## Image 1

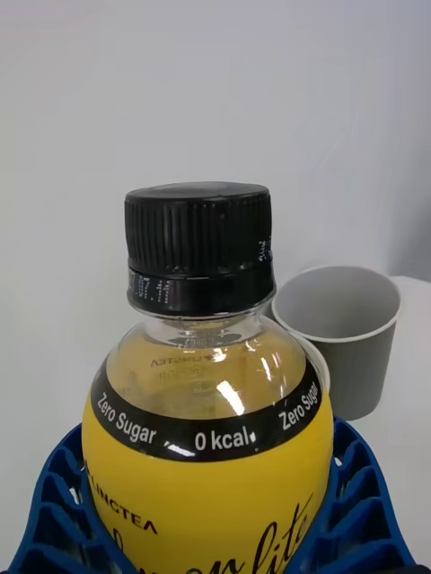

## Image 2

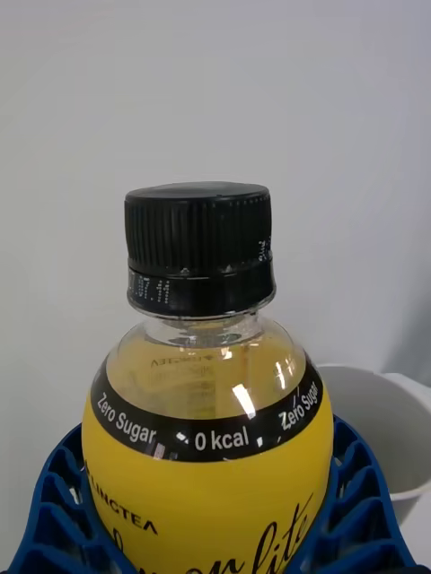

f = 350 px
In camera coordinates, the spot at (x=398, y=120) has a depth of 45.2 centimetres.
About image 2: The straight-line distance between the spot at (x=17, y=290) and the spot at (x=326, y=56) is 36.7 centimetres.
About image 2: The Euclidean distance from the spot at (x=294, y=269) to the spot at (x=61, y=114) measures 28.9 centimetres.
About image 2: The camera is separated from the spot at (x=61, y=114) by 25.6 centimetres.
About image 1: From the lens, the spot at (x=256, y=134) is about 51.6 centimetres away.
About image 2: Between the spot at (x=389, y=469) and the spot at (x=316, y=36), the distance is 53.7 centimetres.
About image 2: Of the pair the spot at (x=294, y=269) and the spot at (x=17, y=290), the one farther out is the spot at (x=294, y=269).
